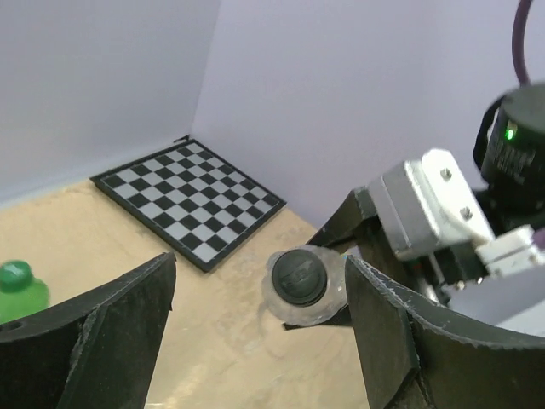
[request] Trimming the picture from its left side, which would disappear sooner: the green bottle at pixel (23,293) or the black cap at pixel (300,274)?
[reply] The green bottle.
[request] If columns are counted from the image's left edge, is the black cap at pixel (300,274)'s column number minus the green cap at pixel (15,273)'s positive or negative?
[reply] Positive.
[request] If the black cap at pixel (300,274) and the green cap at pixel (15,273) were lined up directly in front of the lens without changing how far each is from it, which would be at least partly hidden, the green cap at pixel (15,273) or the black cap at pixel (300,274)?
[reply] The green cap.
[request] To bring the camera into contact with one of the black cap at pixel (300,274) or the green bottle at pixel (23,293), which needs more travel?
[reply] The green bottle.
